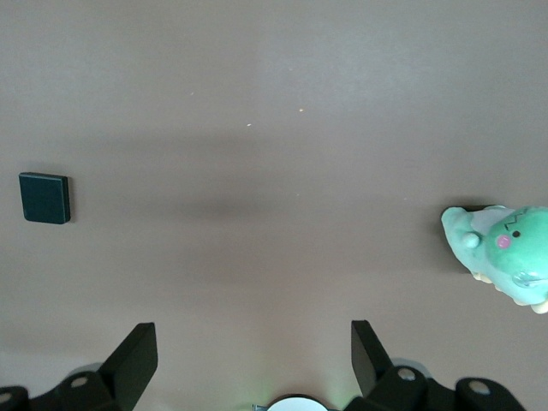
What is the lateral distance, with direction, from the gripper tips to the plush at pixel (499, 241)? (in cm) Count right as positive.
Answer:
29.6
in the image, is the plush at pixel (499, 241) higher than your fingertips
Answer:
yes
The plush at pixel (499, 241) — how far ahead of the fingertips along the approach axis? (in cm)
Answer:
24.9
